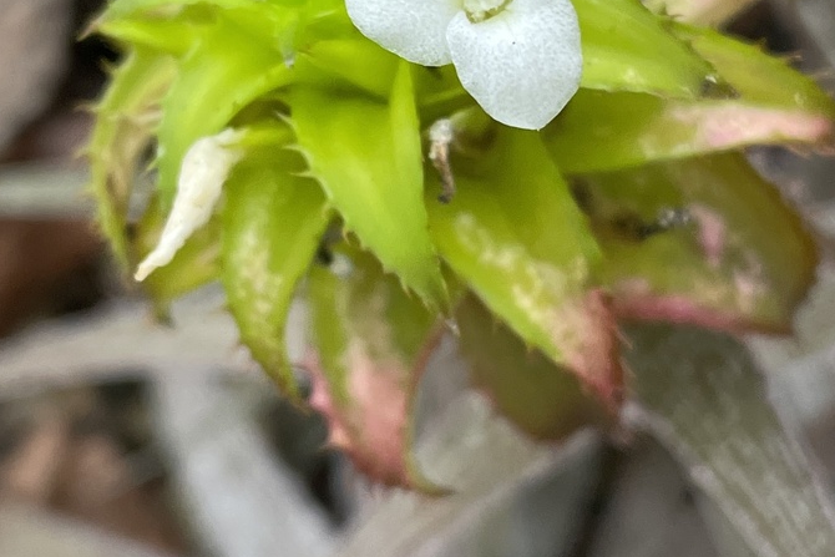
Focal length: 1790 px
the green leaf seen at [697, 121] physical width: 0.8 cm
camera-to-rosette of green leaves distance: 10.9 cm
